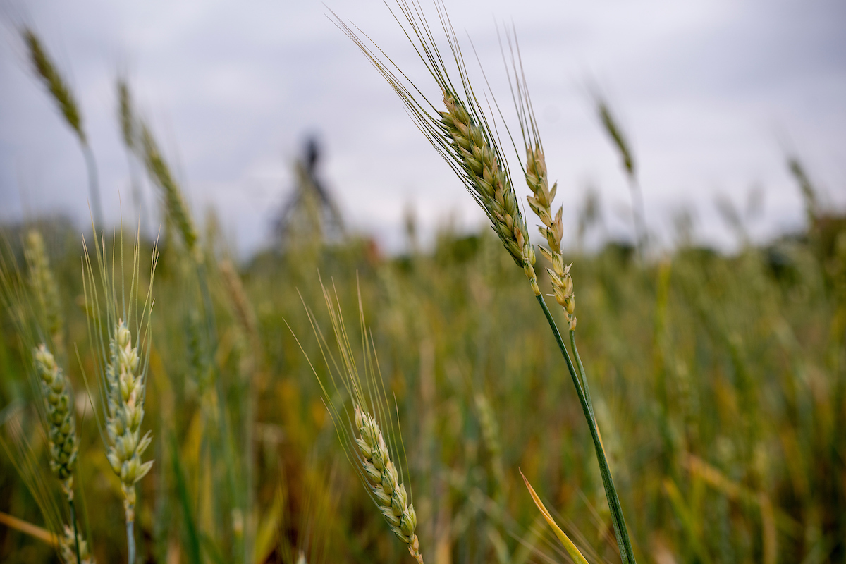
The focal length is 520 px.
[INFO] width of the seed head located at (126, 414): 1.7 cm
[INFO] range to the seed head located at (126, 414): 23.5 cm
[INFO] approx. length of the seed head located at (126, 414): 9.0 cm
